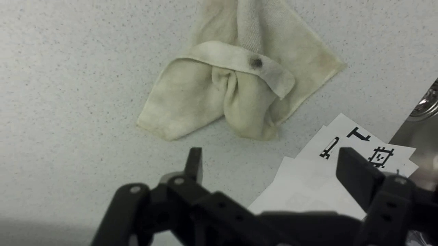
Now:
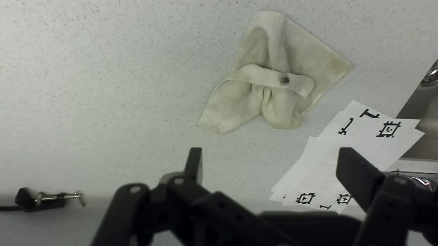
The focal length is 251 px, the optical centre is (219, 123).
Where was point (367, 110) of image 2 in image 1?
[356, 129]
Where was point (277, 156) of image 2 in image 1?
[241, 180]
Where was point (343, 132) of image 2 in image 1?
[326, 155]
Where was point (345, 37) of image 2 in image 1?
[337, 24]
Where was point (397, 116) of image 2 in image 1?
[390, 141]
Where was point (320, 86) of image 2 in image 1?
[302, 88]
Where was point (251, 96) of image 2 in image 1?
[211, 88]
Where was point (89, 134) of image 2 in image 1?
out of view
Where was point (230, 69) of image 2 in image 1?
[184, 48]
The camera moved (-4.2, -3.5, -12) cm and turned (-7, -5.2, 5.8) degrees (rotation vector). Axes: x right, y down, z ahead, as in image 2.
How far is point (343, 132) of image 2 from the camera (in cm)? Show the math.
In image 1: (326, 155)
Lens distortion: small
Without the rotation = (326, 155) rotated by (7, 5.2, -5.8) degrees = (355, 112)
Disparity in y = 112 - 132 = -20 px
Pixels from centre = 112 - 123 = -11 px
Depth = (focal length × move down - pixels from centre × move ahead) / disparity = (251 × (-3.5) - (-11) × (-12)) / (-20) = (-878.5 - 132) / (-20) = -1010.5 / (-20) = 50.5 cm
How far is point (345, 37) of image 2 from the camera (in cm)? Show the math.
In image 1: (337, 24)
Lens distortion: small
Without the rotation = (337, 24) rotated by (7, 5.2, -5.8) degrees = (361, -34)
Disparity in y = -34 - 37 = -71 px
Pixels from centre = -34 - 123 = -157 px
Depth = (focal length × move down - pixels from centre × move ahead) / disparity = (251 × (-3.5) - (-157) × (-12)) / (-71) = (-878.5 - 1884) / (-71) = -2762.5 / (-71) = 38.9 cm
